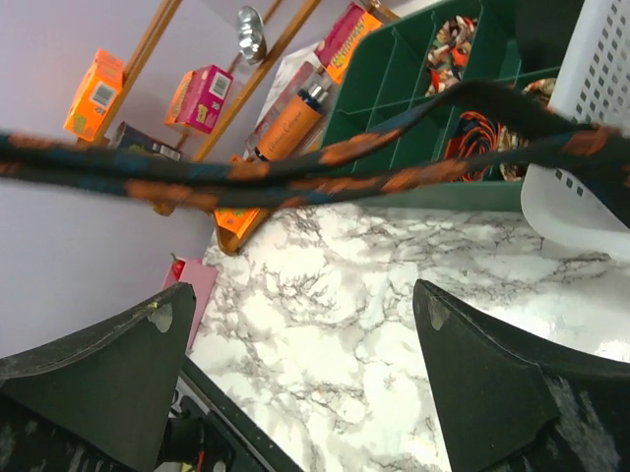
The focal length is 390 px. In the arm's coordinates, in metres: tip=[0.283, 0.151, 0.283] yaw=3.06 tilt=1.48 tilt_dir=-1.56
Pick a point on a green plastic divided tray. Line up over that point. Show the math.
Green plastic divided tray: pixel (388, 79)
Going straight down, the gripper lands at: (543, 386)
Offset right in the image ≈ -0.049 m
Offset up in the image ≈ 0.371 m
Image right, in the arm's axes = (cos(yaw), sin(yaw)) = (cos(3.06), sin(3.06)) = (-0.997, 0.082)
Image up, in the arm's axes = (-sin(yaw), cos(yaw)) = (-0.082, -0.997)
Move = offset right * image right + offset up * image up = -0.049 * (-0.997, 0.082) + 0.371 * (-0.082, -0.997) = (0.018, -0.374) m
Target = tip + move = (0.283, 0.151) + (0.018, -0.374) = (0.301, -0.223) m
Length of the move = sqrt(0.018^2 + (-0.374)^2) = 0.374 m
Already lined up (within 0.02 m)? 0.374 >= 0.02, so no
